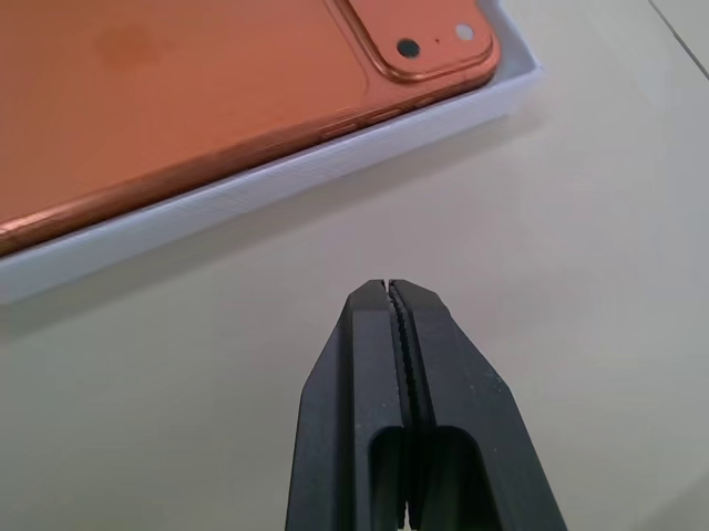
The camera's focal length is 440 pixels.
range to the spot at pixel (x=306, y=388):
6.6cm
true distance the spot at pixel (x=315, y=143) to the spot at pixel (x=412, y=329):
7.3cm
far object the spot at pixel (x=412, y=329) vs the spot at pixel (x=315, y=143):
the spot at pixel (x=315, y=143)
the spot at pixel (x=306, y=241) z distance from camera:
12.9cm
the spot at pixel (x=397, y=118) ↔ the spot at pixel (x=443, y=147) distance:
2.6cm
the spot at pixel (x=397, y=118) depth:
13.1cm
